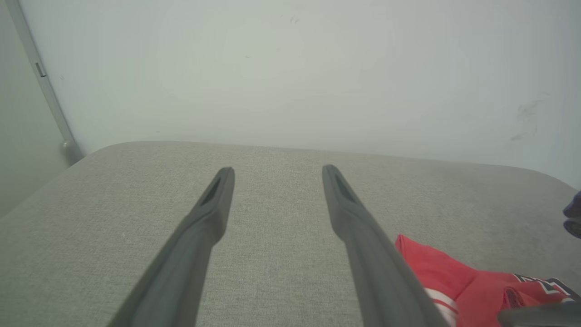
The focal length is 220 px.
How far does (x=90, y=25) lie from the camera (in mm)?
531

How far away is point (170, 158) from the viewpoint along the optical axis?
0.425m

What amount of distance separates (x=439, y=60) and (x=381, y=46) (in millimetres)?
164

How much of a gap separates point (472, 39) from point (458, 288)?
2.022 ft

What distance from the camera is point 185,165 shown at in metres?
0.403

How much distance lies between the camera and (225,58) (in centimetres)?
57.3

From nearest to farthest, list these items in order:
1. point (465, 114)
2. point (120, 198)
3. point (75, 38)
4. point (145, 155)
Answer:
point (120, 198) < point (145, 155) < point (75, 38) < point (465, 114)

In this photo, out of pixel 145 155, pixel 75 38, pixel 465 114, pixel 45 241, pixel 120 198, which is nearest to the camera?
pixel 45 241

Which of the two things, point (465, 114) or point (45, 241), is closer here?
point (45, 241)

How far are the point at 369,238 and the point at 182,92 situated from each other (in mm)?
670

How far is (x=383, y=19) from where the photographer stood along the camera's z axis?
53.0cm

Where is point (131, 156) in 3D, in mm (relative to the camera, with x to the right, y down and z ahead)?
(-305, 4, 424)

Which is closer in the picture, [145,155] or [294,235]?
[294,235]

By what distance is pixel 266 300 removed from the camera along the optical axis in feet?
0.707

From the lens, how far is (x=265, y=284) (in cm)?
22.8

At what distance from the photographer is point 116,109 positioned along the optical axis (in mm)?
644

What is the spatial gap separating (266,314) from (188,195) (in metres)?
0.202

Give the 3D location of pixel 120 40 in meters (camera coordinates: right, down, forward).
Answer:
(-0.428, -0.292, 0.550)

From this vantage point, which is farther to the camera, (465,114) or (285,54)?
(465,114)

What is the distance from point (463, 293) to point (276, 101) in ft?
1.801

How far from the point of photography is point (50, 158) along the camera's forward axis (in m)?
0.621

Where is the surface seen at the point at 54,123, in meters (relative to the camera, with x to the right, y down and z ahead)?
(-0.696, -0.092, 0.629)

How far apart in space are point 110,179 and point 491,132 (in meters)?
0.991
